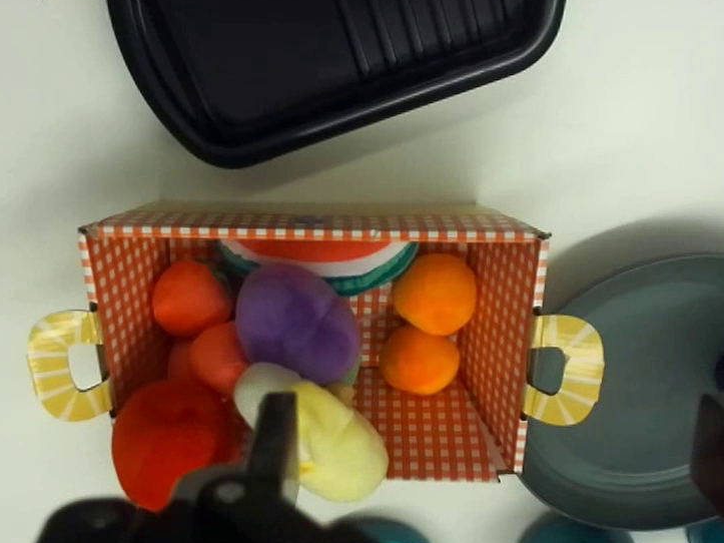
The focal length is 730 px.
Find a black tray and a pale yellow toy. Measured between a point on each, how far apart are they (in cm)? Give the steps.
Black tray: pixel (282, 52), depth: about 44.4 cm
Pale yellow toy: pixel (340, 443), depth: about 41.5 cm
Offset in the image plane: about 23.4 cm
Depth offset = 44.4 - 41.5 = 2.9 cm
Distance = sqrt(offset in the image plane^2 + depth offset^2) = sqrt(23.4^2 + 2.9^2) = 23.6 cm
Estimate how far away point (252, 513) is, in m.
0.111
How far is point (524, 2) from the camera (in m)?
0.427
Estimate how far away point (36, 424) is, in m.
0.597
